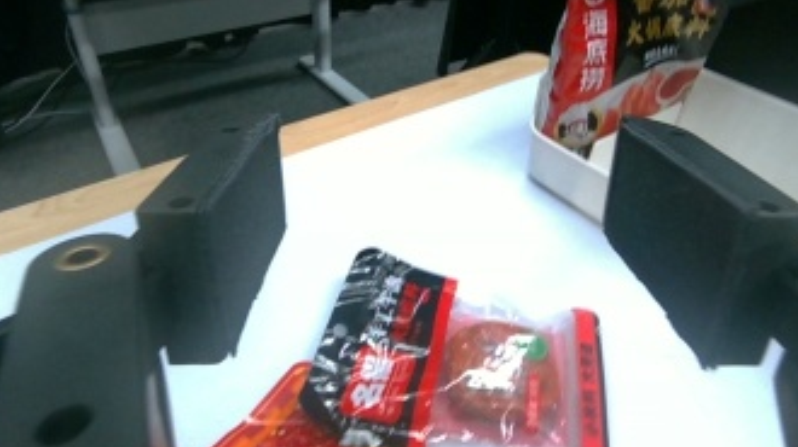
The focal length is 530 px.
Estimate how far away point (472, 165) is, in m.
0.463
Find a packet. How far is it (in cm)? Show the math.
Location: (366, 395)
Edge pixels: (323, 340), (442, 364)
Size in the image = √((442 - 323)² + (364 - 340)²) = 121 px
Real size ≈ 6.6 cm
Depth = focal length × real size / size in the image = 530 × 6.6 / 121 = 28.9 cm
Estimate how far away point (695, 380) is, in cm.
30.3
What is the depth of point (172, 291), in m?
0.076
